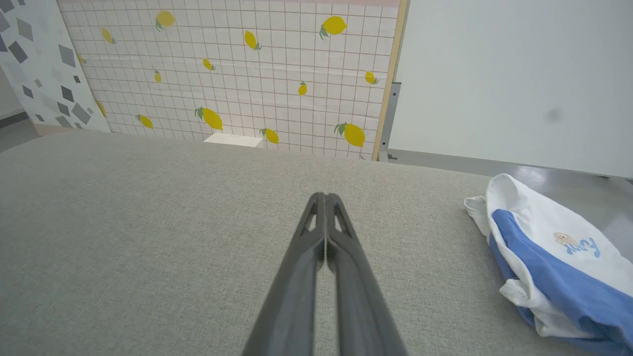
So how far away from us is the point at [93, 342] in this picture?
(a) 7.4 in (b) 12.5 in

a

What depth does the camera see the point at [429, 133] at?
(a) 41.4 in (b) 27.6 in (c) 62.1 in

a

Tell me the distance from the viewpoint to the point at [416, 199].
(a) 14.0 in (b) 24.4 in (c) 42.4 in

a

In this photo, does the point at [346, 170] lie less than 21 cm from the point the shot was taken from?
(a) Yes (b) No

b

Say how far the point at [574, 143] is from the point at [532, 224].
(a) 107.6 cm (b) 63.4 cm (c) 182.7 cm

a

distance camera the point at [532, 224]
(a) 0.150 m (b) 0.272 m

b

